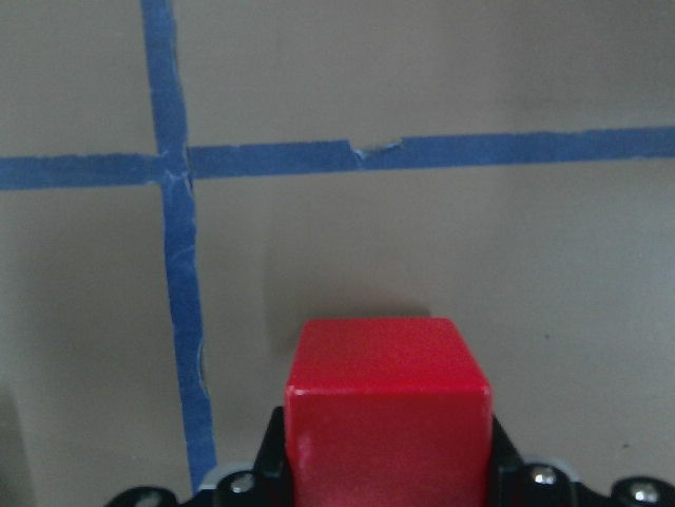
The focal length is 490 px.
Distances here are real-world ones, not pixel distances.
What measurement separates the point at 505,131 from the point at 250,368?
4.48 inches

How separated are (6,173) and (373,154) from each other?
0.11m

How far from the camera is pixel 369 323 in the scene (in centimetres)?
15.4

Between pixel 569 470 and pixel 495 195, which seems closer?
pixel 495 195

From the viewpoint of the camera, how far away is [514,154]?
0.510 ft

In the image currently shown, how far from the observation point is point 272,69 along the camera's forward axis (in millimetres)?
147

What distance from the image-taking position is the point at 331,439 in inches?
4.62

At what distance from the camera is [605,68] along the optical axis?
0.496 feet

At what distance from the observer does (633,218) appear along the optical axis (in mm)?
162

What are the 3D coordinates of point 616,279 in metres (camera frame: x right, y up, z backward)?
(0.094, -0.008, -0.166)

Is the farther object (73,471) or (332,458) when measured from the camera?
(73,471)

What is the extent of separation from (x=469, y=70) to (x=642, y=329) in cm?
10.7

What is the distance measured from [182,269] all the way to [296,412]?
0.220 feet

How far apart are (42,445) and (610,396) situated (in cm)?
20.0

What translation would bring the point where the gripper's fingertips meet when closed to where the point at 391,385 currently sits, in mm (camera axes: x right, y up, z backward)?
(0, 27, 44)

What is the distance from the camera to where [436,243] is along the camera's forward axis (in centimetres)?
16.0

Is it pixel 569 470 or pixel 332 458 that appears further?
pixel 569 470

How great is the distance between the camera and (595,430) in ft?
0.58

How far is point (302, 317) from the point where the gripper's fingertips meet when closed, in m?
0.04

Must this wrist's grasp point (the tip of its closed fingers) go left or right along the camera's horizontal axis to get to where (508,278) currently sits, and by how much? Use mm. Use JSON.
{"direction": "right", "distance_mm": 44}

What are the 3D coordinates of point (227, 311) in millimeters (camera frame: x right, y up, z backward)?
(-37, -18, -162)

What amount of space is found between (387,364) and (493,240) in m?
0.06

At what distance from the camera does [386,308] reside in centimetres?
16.4

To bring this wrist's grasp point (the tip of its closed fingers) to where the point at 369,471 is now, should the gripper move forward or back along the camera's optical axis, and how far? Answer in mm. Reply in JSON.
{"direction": "back", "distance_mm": 41}

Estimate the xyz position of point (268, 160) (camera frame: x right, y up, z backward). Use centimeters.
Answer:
(-2.2, 3.0, -15.2)

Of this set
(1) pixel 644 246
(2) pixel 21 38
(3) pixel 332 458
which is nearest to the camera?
(3) pixel 332 458

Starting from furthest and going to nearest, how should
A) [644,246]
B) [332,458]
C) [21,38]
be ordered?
[644,246] → [21,38] → [332,458]
